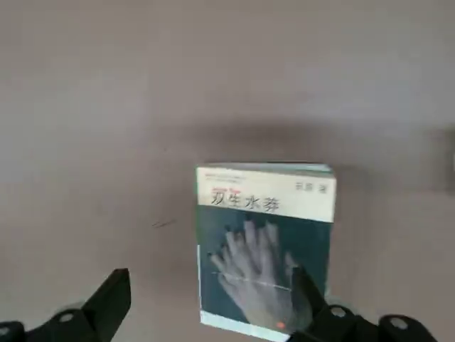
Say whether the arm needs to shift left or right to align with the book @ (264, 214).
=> right
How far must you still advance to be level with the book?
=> around 0.177 m
